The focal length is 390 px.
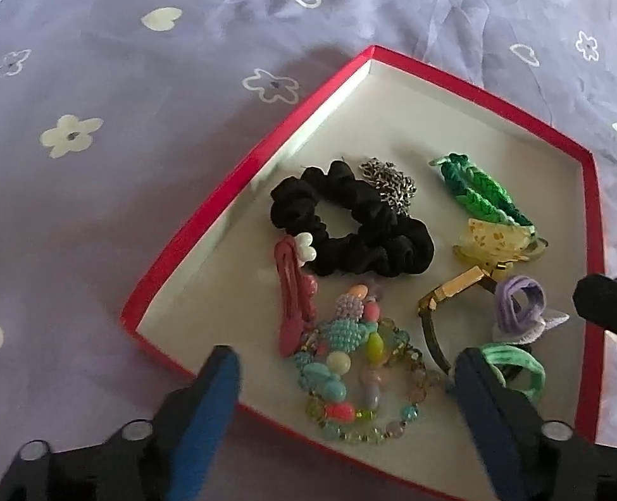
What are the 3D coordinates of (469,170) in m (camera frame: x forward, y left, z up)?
(0.244, -0.107, 0.055)

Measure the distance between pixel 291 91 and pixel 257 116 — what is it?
0.039 m

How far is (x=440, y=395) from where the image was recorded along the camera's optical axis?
161 mm

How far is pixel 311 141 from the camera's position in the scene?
0.808 ft

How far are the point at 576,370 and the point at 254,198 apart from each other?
0.661 feet

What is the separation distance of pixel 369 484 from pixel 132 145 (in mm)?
219

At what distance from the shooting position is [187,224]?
168 millimetres

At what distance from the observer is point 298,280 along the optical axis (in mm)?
174

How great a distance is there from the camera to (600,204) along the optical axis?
0.218 metres

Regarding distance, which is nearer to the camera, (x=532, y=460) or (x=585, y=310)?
(x=532, y=460)

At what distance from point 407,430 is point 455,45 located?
357 millimetres

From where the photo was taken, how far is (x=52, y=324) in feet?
0.490

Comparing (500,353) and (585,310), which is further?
(500,353)

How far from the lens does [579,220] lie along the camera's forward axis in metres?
0.236

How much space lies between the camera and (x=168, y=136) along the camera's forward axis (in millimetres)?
222

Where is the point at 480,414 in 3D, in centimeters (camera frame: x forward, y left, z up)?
(8.5, -4.2, -4.1)

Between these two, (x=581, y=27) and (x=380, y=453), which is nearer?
(x=380, y=453)

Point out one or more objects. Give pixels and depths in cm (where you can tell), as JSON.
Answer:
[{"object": "shallow red box", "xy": [295, 122], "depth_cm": 22.5}, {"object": "pink hair clip", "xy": [292, 299], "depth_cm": 17.2}, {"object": "beaded bracelet", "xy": [359, 376]}, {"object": "green braided bracelet", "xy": [481, 195]}, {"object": "black scrunchie", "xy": [352, 222], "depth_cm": 20.7}, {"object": "silver chain", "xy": [390, 182]}]
